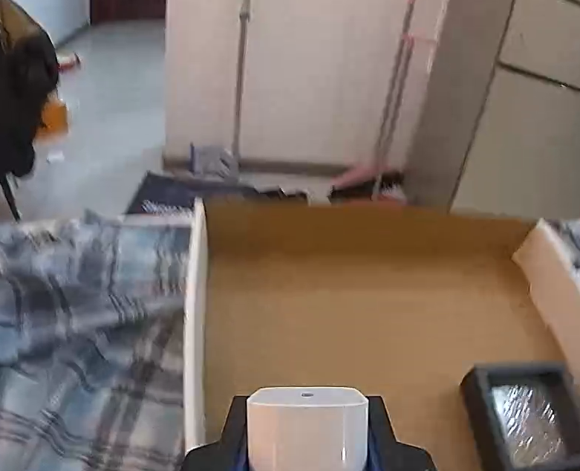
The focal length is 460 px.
Question: How much distance separates the camera from pixel column 561, row 79? Tell me briefly.
Answer: The z-distance from the camera to pixel column 561, row 79 is 42.4 in.

Question: Checking: how far is pixel column 215, row 178 from my camera right now? Tell me briefly.
Answer: Looking through the camera, pixel column 215, row 178 is about 67.5 in away.

Question: How much farther away does pixel column 503, row 125 sit than pixel column 543, row 383? Tell me briefly.
Answer: Pixel column 503, row 125 sits deeper in the scene than pixel column 543, row 383, by 37.4 in.

Question: Depth reading at pixel column 73, row 186? Tell me briefly.
Answer: The camera sees pixel column 73, row 186 at a depth of 64.7 in.

Question: Measure the straight-line distance from pixel column 215, row 178 to pixel column 356, row 30. Tell me briefly.
Answer: The 3D distance between pixel column 215, row 178 and pixel column 356, row 30 comes to 29.5 in.

Question: Distance, pixel column 561, row 79 to pixel column 503, row 125? Tell me briefly.
Answer: The distance separating pixel column 561, row 79 and pixel column 503, row 125 is roughly 9.1 in.

